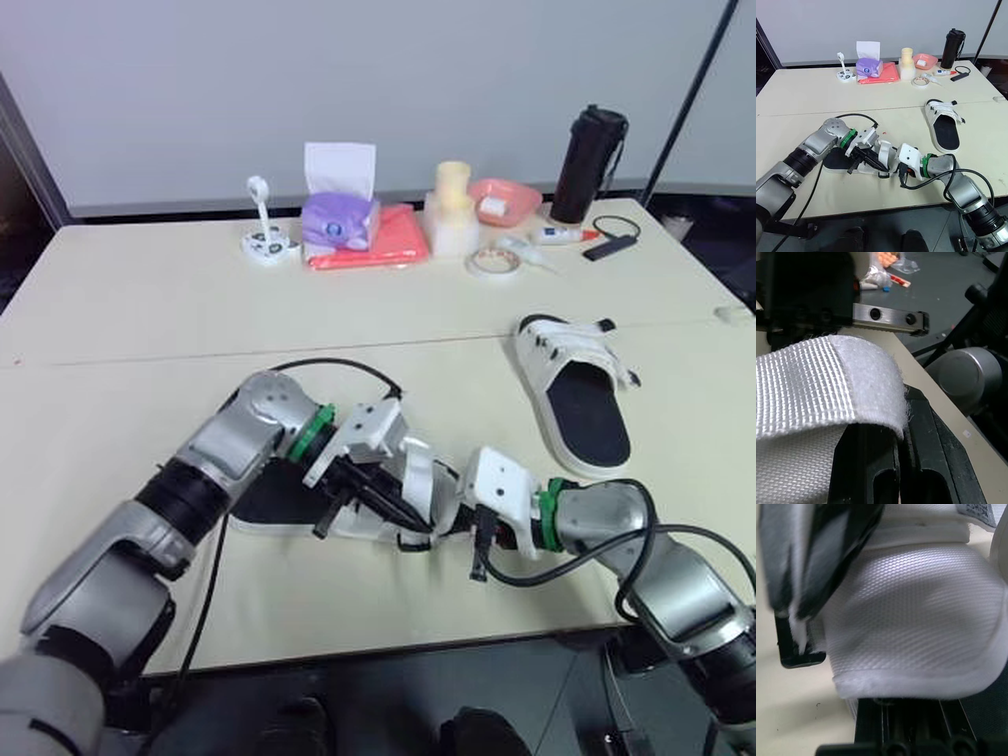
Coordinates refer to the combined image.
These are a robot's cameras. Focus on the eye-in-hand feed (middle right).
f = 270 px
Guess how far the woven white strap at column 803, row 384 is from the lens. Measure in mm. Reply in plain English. Along the camera's viewing axis, the woven white strap at column 803, row 384 is 59 millimeters out.
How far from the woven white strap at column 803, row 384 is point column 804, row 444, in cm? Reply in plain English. The Euclidean distance from point column 804, row 444 to the woven white strap at column 803, row 384 measures 4.0 centimeters.
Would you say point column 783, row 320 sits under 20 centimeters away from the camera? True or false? true
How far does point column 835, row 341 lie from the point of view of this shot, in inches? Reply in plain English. From the lens, point column 835, row 341 is about 2.6 inches away.
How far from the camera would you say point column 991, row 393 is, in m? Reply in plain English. The estimated depth of point column 991, row 393 from the camera is 0.355 meters.
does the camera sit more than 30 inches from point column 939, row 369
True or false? false
